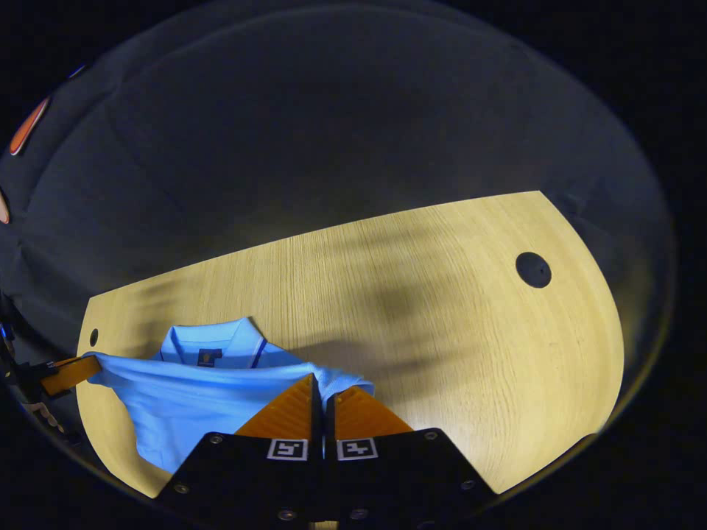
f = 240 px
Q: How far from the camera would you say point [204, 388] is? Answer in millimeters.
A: I'd say 204 millimeters.
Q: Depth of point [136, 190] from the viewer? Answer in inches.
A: The camera is 6.6 inches from point [136, 190].
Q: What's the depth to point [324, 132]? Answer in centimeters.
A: Estimated at 19.8 centimeters.
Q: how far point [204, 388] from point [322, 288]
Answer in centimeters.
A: It comes to 21.3 centimeters.
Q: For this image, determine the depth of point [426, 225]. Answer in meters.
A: The camera is 0.342 meters from point [426, 225].
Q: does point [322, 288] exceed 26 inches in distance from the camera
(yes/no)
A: No.
